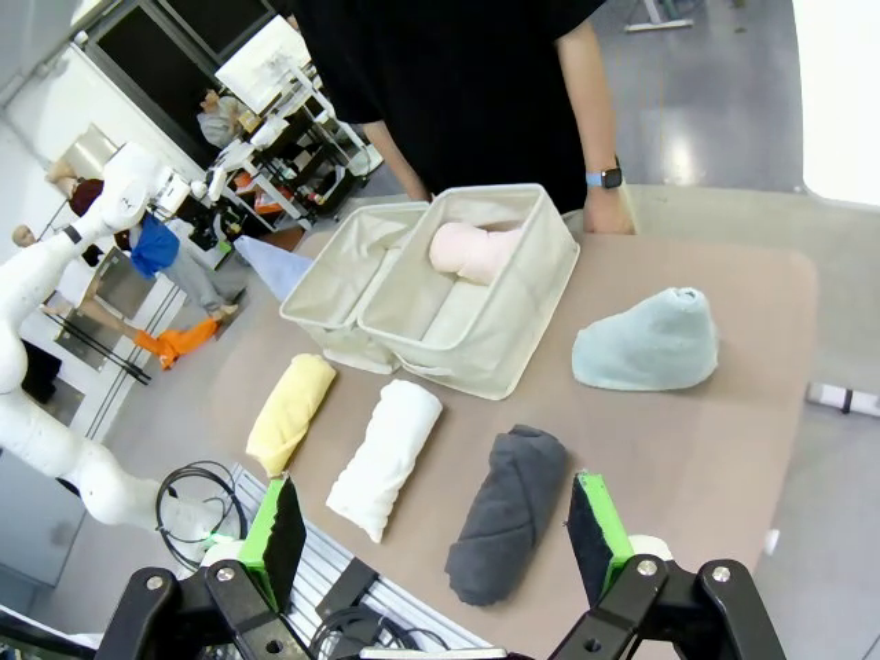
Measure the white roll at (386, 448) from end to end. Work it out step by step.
Physical span ≈ 20.5 cm
Opposite edges: (352, 521), (416, 385)
Apparent span = sqrt((416 - 352)^2 + (521 - 385)^2) = 150 px
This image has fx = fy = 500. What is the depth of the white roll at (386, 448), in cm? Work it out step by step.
Distance = focal length * physical span / apparent span = 500 * 20.5 / 150 = 68.3 cm
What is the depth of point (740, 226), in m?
1.598
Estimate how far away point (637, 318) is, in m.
0.471
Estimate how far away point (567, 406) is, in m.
0.623
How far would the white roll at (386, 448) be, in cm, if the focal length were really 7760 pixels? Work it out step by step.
Distance = focal length * physical span / apparent span = 7760 * 20.5 / 150 = 1060.5 cm
